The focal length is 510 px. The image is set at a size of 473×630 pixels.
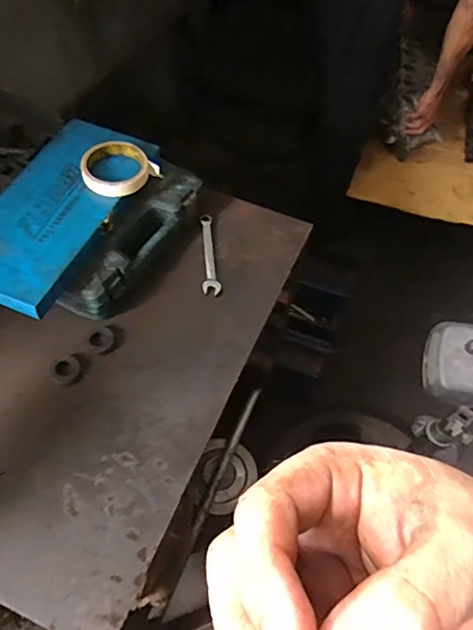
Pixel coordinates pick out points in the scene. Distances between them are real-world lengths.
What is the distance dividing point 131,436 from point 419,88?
1.521m

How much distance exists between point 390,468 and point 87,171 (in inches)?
25.18

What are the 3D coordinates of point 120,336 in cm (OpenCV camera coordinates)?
(-15.7, 2.8, 68.4)

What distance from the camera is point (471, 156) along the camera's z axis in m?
1.749

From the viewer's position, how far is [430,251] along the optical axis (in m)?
1.770

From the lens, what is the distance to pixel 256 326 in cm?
72.2

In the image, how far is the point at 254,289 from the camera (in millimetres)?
740

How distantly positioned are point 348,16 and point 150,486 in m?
1.522

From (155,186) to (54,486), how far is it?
435 millimetres

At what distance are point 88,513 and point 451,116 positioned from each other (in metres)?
1.676

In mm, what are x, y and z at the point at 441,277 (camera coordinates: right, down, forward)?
(720, -131, 1786)

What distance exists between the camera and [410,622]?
0.130 metres

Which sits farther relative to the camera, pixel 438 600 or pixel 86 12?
pixel 86 12

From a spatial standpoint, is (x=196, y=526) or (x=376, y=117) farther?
(x=376, y=117)

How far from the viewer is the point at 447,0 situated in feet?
5.700

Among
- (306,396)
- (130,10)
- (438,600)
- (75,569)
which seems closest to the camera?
(438,600)

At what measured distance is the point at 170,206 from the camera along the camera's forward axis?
0.740m

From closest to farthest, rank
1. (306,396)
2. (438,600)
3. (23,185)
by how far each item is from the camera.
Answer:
(438,600) → (23,185) → (306,396)

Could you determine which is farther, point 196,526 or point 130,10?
point 130,10

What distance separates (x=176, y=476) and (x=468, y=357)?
0.397m

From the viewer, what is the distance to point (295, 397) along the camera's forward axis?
4.267ft

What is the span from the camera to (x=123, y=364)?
2.180ft

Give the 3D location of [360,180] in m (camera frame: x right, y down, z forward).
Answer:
(0.421, -0.454, 1.713)
